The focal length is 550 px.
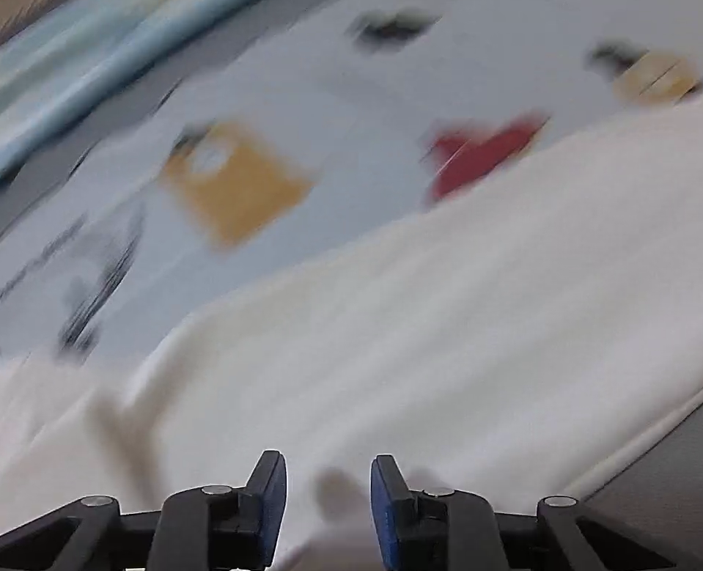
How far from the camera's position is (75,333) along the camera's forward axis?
274 millimetres

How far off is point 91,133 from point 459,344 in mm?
359

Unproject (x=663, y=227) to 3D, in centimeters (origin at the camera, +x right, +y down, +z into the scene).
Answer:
(13.4, -2.8, 20.9)

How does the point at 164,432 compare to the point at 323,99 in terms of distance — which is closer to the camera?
the point at 164,432

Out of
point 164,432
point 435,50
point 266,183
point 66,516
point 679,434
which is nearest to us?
point 66,516

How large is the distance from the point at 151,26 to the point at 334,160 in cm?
33.7

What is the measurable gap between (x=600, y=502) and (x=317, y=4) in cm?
42.3

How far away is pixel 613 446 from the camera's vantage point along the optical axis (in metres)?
0.166

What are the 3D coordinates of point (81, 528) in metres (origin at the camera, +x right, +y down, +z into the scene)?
(-0.043, 0.038, 0.074)

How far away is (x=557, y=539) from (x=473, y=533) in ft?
0.045

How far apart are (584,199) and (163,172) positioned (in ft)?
0.820

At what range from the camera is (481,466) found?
0.565 ft

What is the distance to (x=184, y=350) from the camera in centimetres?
24.2

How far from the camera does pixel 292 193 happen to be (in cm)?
28.4

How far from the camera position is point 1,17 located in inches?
32.54

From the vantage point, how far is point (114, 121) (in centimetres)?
40.7

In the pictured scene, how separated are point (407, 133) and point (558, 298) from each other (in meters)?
0.130

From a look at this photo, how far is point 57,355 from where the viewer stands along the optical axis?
268 mm

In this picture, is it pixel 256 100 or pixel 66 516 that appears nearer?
pixel 66 516

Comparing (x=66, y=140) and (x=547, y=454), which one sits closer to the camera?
(x=547, y=454)

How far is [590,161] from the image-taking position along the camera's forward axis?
0.242 metres

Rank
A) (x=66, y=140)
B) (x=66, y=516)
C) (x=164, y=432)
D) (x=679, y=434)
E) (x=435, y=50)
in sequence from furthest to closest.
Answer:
(x=66, y=140) > (x=435, y=50) > (x=164, y=432) > (x=679, y=434) > (x=66, y=516)

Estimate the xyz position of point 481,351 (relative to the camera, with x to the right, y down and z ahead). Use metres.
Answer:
(0.049, 0.024, 0.202)
